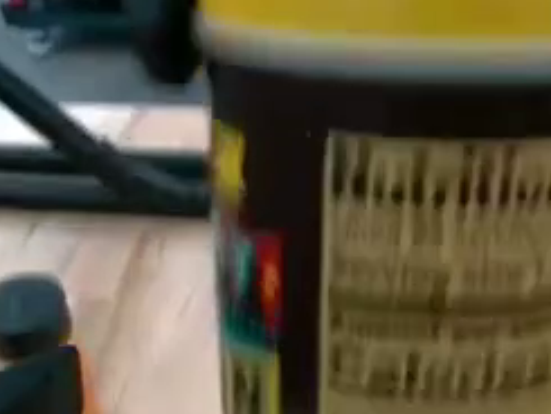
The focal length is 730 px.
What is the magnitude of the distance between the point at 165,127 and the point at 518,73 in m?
0.690

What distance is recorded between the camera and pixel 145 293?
0.536 metres

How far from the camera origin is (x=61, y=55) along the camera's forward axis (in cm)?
275.1

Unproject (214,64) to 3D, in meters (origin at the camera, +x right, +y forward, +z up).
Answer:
(-0.006, 0.070, 0.013)

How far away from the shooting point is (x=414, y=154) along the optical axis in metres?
0.061

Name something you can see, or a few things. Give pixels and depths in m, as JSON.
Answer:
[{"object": "jar", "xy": [441, 255], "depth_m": 0.065}]

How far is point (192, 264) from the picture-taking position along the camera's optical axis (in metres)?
0.560

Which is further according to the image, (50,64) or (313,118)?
(50,64)

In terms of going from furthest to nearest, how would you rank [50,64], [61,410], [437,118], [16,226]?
[50,64] > [16,226] > [61,410] > [437,118]

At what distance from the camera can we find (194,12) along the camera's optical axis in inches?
2.92

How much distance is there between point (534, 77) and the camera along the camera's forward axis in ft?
0.189

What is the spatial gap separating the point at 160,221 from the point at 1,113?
267mm

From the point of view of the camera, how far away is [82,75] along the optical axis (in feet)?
8.534

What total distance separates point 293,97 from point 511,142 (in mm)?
18

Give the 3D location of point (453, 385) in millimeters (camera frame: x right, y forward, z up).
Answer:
(18, 71, -18)

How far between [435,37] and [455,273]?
0.021m

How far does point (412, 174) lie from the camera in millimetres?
62

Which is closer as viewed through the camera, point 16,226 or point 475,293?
point 475,293
